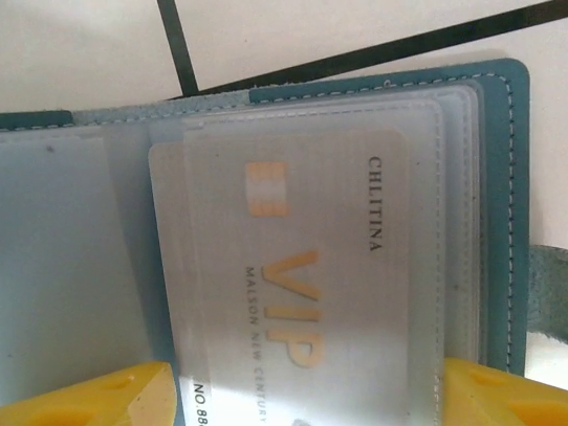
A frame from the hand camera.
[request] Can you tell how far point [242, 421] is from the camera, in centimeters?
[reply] 9.2 cm.
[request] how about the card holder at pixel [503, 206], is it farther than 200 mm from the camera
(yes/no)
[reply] No.
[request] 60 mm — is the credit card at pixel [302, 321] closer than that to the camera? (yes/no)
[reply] No.
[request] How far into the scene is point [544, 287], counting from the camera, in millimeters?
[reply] 88 mm.
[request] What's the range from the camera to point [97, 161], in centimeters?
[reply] 8.6 cm.
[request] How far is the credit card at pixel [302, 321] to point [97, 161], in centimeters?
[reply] 5.3 cm.
